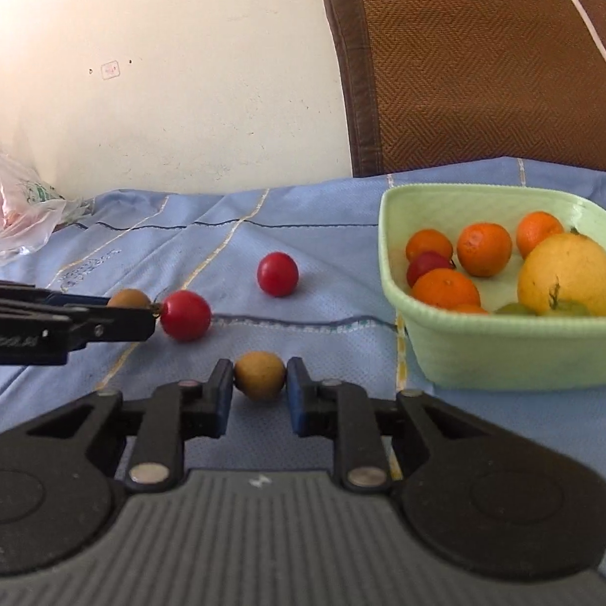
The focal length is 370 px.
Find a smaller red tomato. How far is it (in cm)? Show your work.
Position in the image: (278, 272)
Edge pixels: (277, 252), (277, 296)
Size in the image = 296 - 252 = 44 px
Physical size ~ 2.9 cm
Distance = focal length * physical size / size in the image = 370 * 2.9 / 44 = 24.4 cm
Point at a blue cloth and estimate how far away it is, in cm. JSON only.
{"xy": [152, 243], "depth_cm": 37.4}
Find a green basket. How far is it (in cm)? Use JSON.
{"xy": [459, 350], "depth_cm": 12.4}
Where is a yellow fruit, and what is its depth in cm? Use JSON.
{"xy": [569, 267], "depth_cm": 12.4}
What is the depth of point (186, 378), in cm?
18.9
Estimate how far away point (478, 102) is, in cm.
30.8
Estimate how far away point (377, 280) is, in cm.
24.1
